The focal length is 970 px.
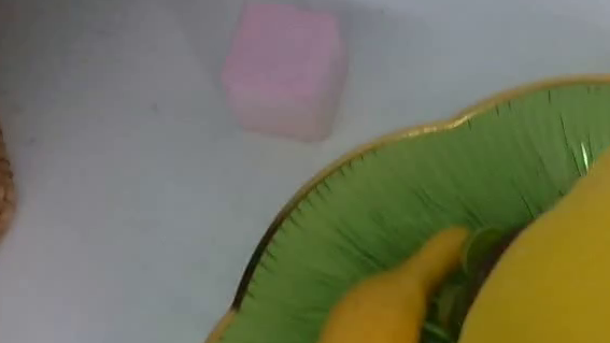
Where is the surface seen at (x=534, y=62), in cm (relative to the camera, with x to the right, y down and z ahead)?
(8.5, -4.0, 36.5)

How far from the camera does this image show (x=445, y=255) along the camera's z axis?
12.27 inches

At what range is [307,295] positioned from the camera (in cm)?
31.7

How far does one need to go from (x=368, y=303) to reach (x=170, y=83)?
0.479 feet

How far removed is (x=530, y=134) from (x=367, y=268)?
69 millimetres

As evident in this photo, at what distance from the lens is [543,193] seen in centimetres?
31.6

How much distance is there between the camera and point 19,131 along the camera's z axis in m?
0.405

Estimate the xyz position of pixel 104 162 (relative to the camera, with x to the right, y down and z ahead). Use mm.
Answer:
(-79, -3, 391)

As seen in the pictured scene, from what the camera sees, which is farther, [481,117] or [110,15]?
[110,15]

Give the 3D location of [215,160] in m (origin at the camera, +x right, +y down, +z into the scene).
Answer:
(-0.035, -0.004, 0.380)

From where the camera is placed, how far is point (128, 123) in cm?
39.7

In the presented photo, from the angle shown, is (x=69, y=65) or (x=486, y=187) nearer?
(x=486, y=187)

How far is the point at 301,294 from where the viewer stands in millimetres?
316

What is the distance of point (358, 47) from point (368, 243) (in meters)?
0.096

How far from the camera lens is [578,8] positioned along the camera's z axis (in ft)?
1.220

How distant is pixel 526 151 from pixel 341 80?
8.3cm

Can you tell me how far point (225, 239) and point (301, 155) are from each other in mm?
43

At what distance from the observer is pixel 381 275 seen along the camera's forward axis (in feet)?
1.022

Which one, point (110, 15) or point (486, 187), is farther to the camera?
point (110, 15)

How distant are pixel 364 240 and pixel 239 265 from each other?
0.057 m

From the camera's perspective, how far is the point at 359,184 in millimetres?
320
